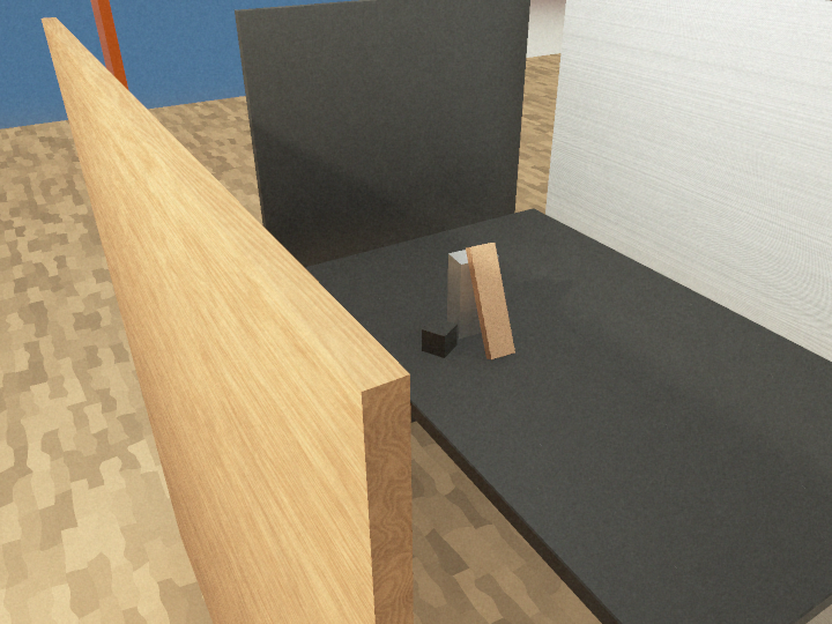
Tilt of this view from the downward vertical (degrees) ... 59
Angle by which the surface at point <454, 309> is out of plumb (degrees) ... 0
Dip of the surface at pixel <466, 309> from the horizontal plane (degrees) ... 90
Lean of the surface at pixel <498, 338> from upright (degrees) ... 27
